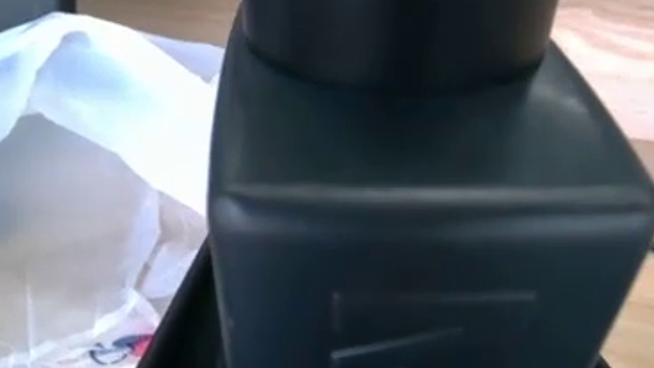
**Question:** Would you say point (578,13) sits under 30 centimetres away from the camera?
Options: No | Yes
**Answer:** No

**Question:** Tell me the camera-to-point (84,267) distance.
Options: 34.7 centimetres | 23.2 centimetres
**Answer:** 34.7 centimetres

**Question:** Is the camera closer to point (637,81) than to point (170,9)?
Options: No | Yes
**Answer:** Yes

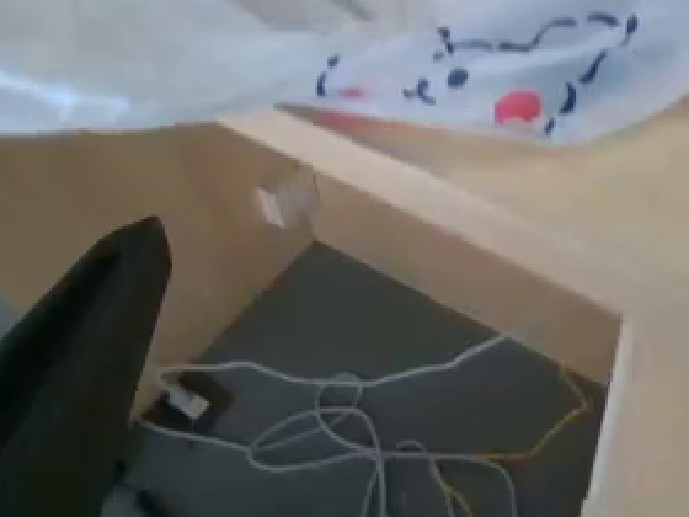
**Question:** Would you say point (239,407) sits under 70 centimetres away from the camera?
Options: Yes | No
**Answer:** No

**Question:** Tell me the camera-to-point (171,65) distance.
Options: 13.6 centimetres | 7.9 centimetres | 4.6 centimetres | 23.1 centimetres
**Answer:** 23.1 centimetres

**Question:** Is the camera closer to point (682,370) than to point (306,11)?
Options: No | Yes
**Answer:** Yes

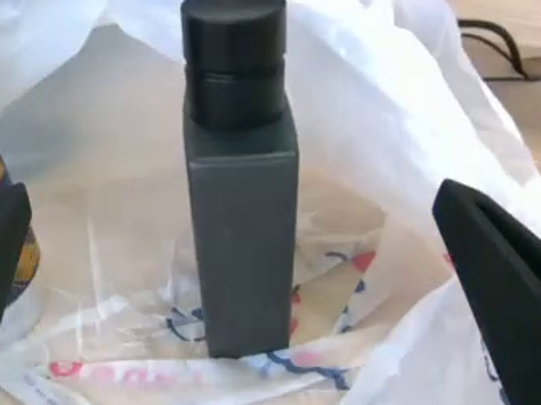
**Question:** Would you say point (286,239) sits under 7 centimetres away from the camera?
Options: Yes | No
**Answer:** No

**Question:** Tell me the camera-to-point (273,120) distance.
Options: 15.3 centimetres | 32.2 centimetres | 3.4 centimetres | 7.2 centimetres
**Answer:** 15.3 centimetres

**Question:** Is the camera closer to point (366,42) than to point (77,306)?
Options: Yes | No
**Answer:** Yes

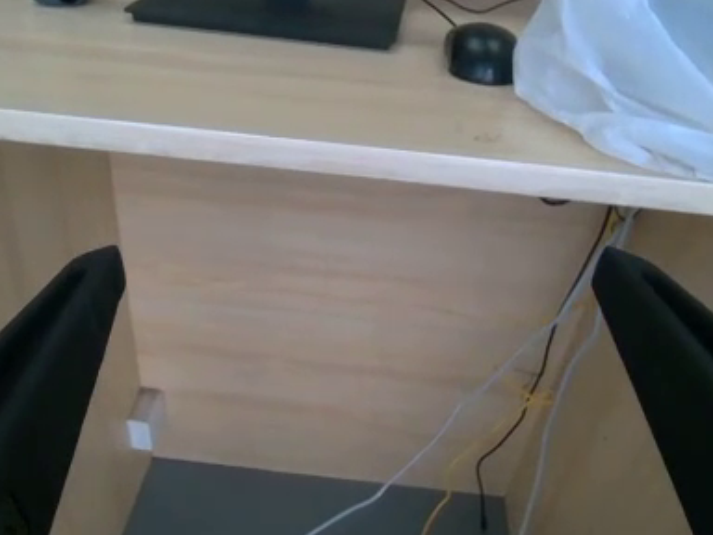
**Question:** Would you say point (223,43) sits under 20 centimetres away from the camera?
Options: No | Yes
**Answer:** No

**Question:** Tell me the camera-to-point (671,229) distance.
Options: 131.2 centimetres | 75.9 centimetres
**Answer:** 75.9 centimetres

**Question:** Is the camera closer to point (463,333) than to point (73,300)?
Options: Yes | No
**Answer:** No

